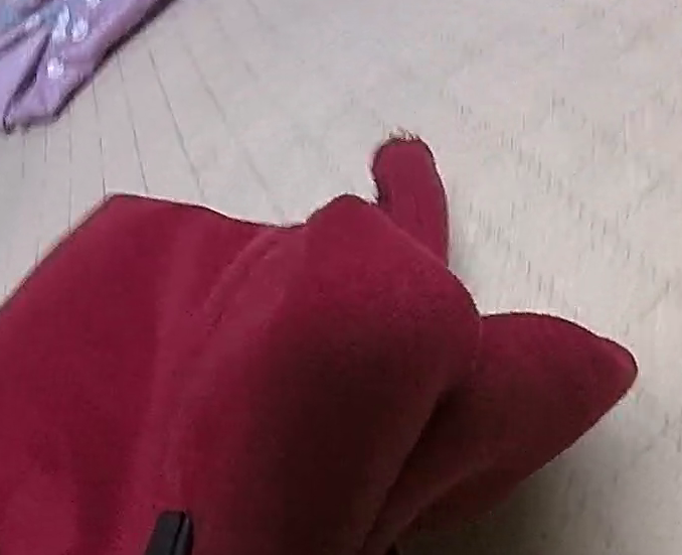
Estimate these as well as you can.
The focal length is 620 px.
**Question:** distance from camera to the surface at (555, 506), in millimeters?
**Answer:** 152 millimeters.

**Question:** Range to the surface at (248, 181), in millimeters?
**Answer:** 328 millimeters.

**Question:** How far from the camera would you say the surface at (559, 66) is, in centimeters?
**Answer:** 27.2 centimeters.

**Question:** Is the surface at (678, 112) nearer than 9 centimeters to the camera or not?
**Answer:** No.

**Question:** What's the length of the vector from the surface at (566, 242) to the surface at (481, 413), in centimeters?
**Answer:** 12.5 centimeters.

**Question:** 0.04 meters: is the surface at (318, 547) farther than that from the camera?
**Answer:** Yes.

